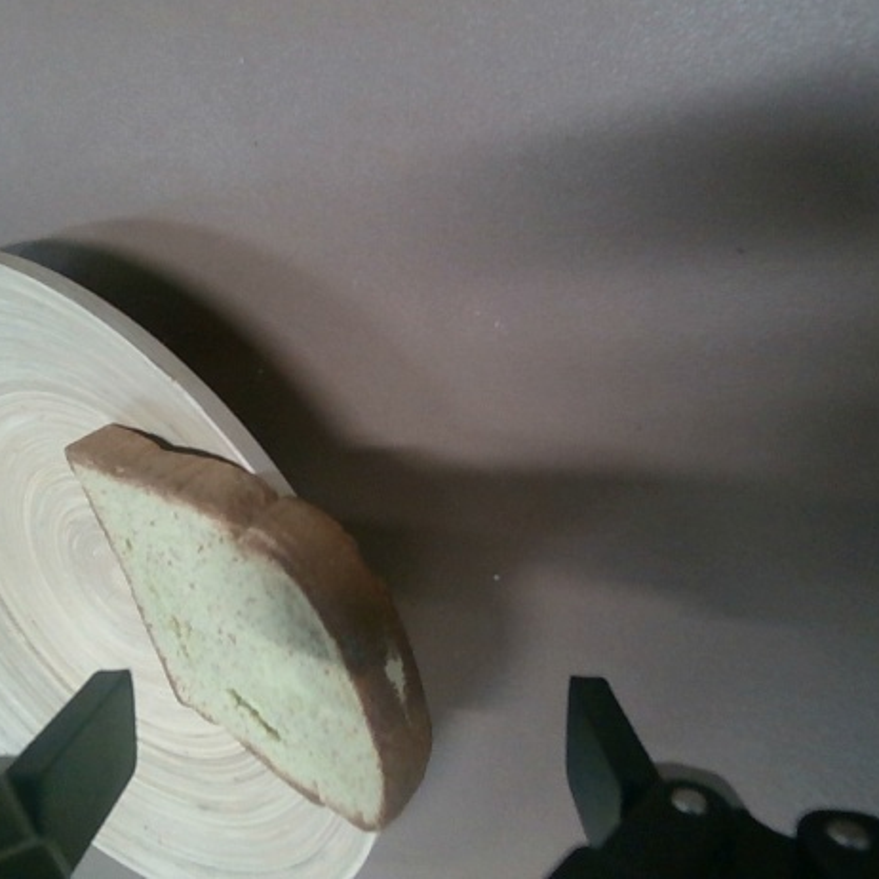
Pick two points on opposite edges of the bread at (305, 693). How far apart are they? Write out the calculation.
Physical span ≈ 12.2 cm
Endpoints: (193, 449), (368, 829)
Span in the image = √((368 − 193)² + (829 − 449)²) = 418 px
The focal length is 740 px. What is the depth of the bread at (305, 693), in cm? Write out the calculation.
Depth = focal length × physical span / span in the image = 740 × 12.2 / 418 = 21.6 cm
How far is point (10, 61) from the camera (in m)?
0.247
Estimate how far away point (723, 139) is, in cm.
15.8
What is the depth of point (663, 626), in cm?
21.2
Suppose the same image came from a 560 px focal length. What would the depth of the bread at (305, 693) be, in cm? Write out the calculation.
Depth = focal length × physical span / span in the image = 560 × 12.2 / 418 = 16.3 cm
